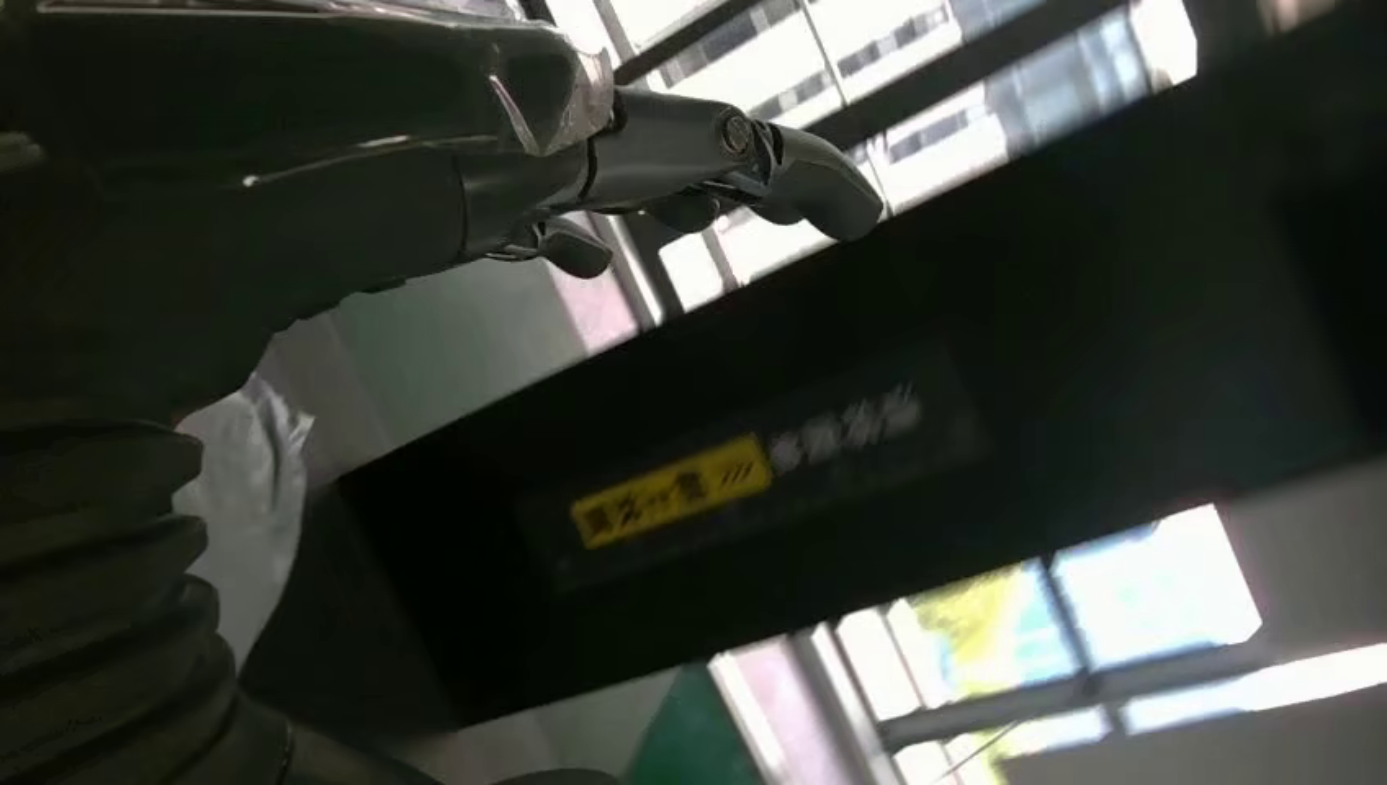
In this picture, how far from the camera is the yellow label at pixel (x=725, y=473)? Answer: about 31.1 cm
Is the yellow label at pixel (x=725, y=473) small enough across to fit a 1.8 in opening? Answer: yes
